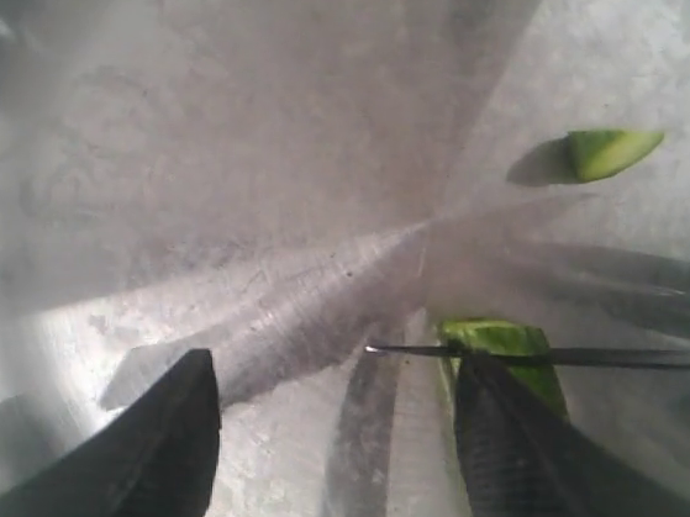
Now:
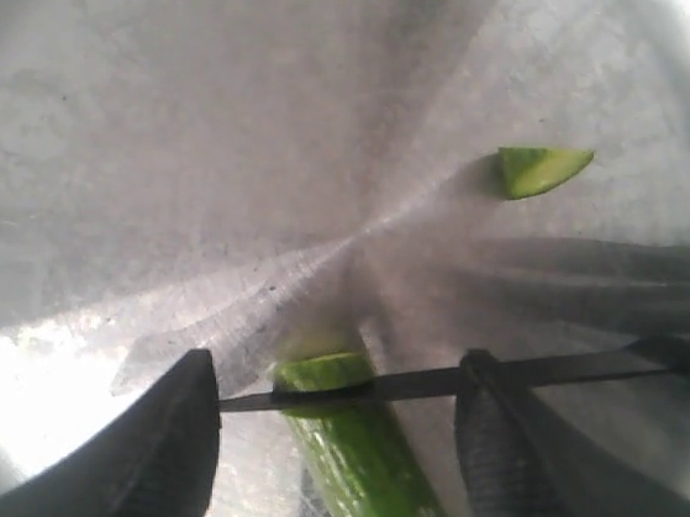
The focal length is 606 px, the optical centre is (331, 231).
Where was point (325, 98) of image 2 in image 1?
[394, 88]
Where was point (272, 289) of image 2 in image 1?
[349, 274]
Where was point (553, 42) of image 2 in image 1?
[613, 30]
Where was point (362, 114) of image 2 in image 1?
[430, 102]
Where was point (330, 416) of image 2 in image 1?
moved
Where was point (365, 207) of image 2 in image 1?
[437, 193]
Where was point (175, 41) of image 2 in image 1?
[250, 36]
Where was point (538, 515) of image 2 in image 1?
on the gripper
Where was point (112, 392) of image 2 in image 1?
hidden
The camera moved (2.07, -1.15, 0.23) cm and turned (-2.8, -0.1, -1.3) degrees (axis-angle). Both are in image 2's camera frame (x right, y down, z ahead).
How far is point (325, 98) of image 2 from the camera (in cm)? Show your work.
Match in image 1: (394, 88)
Lens distortion: small
Corrected for the turn = (394, 88) rotated by (2.8, 0.1, 1.3) degrees = (399, 58)
Disparity in x = 399 - 325 = 74 px
Pixels from centre = 399 - 331 = 68 px
Depth = (focal length * move right - pixels from centre * move ahead) / disparity = (606 * 2.07 - 68 * 0.23) / 74 = (1254.42 - 15.64) / 74 = 1238.78 / 74 = 16.7 cm
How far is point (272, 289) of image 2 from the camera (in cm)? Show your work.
Match in image 1: (349, 274)
Lens distortion: small
Corrected for the turn = (349, 274) rotated by (2.8, 0.1, 1.3) degrees = (349, 245)
Disparity in x = 349 - 272 = 77 px
Pixels from centre = 349 - 331 = 18 px
Depth = (focal length * move right - pixels from centre * move ahead) / disparity = (606 * 2.07 - 18 * 0.23) / 77 = (1254.42 - 4.14) / 77 = 1250.28 / 77 = 16.2 cm
